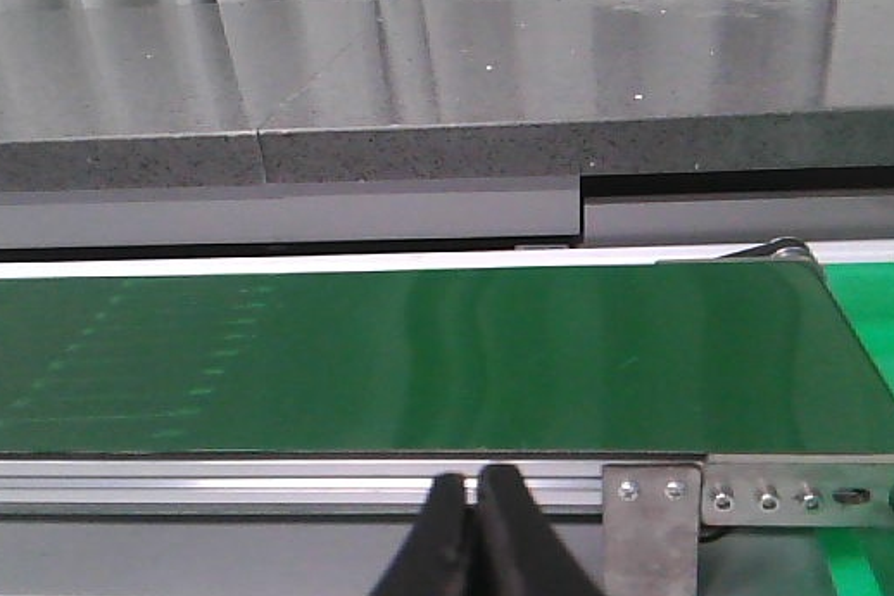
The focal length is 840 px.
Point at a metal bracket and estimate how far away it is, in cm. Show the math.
Position in the image: (651, 501)
Opposite edges: (604, 538), (698, 538)
Apparent size = 698 - 604 = 94 px
Physical size ~ 3.3 cm
Depth = focal length * physical size / apparent size = 840 * 3.3 / 94 = 29.5 cm
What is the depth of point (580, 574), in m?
0.09
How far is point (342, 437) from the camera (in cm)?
32.2
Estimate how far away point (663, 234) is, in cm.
60.8
